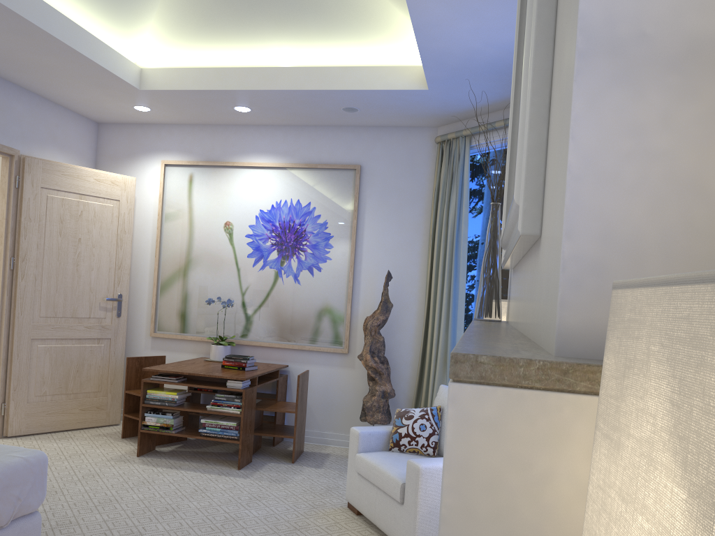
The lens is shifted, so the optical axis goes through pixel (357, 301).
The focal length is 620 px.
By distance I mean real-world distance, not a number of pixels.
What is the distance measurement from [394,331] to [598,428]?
4.29 meters

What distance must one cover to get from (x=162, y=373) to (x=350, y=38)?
2.59 meters

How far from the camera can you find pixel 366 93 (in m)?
4.03

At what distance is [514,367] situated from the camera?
0.57 meters

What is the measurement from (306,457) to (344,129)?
2.51m

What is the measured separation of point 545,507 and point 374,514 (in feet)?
8.80

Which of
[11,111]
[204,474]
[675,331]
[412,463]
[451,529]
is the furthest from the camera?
[11,111]

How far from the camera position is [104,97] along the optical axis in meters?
4.49

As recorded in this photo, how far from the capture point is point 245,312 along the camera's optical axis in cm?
497

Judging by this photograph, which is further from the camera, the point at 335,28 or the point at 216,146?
the point at 216,146

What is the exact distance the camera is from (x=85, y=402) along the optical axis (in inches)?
189

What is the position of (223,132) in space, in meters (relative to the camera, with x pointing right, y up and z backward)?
(-1.09, 1.37, -5.03)

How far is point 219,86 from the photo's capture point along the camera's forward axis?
4.15 meters

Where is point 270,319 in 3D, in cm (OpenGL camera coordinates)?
(-69, -15, -493)

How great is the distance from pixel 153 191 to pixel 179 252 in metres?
0.56

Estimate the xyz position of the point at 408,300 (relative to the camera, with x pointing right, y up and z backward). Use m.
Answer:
(0.39, 0.01, -4.72)

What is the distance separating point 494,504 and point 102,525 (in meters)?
2.89

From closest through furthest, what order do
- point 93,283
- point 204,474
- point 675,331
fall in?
1. point 675,331
2. point 204,474
3. point 93,283

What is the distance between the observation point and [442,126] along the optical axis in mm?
4647

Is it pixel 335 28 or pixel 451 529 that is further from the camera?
pixel 335 28

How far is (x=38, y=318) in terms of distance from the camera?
4.52 m

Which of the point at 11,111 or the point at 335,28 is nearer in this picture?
the point at 335,28

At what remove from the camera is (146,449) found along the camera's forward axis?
4263mm
